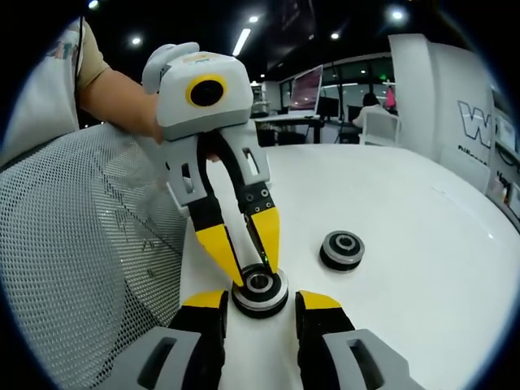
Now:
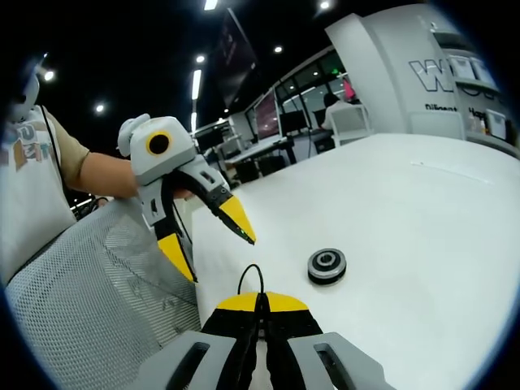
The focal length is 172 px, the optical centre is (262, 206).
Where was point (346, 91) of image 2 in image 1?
[388, 99]
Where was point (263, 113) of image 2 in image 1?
[303, 86]
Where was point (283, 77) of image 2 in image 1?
[330, 63]
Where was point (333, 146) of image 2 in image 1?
[357, 144]
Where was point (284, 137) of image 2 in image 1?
[318, 115]
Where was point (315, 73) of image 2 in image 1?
[363, 71]
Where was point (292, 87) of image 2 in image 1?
[335, 75]
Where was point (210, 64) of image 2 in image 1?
[263, 25]
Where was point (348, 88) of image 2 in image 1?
[391, 97]
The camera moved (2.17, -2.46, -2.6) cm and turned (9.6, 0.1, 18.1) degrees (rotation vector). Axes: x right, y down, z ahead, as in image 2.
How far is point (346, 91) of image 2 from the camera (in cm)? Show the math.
Match in image 1: (388, 99)
Lens distortion: too large to triangulate
Estimated depth ≈ 177.9 cm
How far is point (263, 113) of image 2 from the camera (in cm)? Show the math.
Match in image 1: (303, 86)
Lens distortion: too large to triangulate
Estimated depth ≈ 77.9 cm
